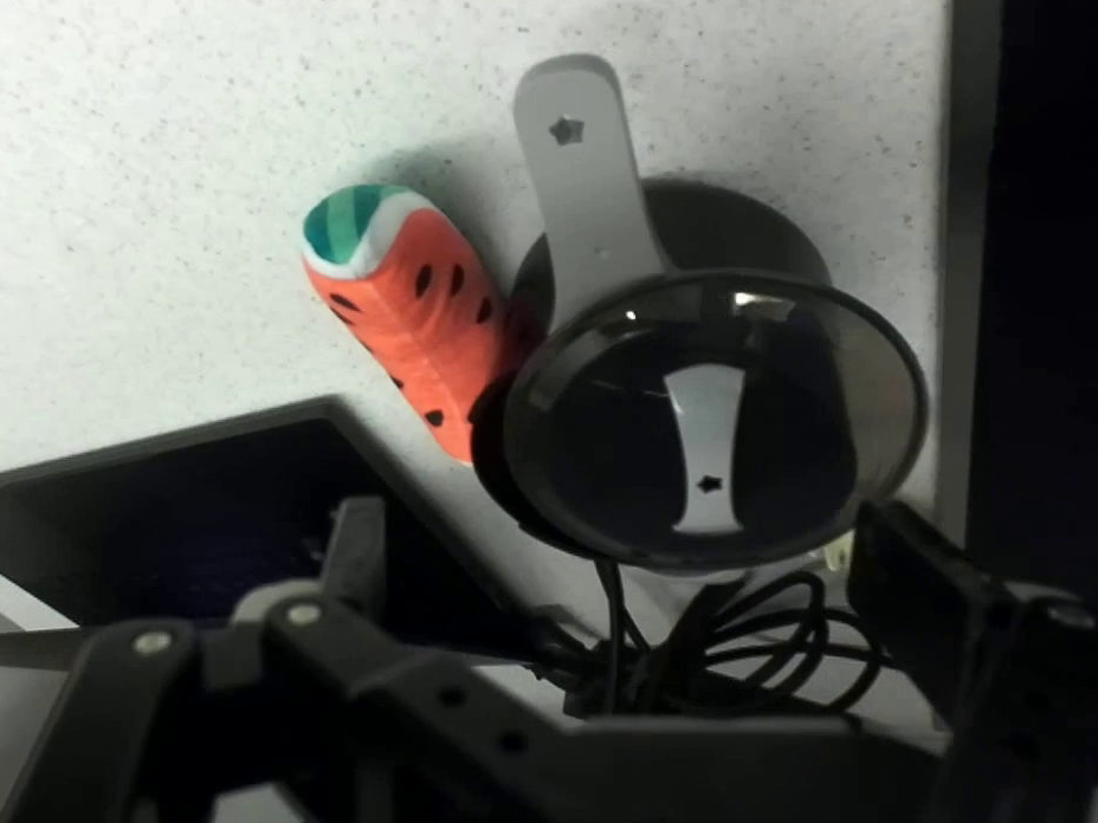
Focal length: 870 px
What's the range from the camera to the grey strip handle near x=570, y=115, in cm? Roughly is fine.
I'd estimate 19 cm.
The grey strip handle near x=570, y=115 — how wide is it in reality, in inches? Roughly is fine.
1 in
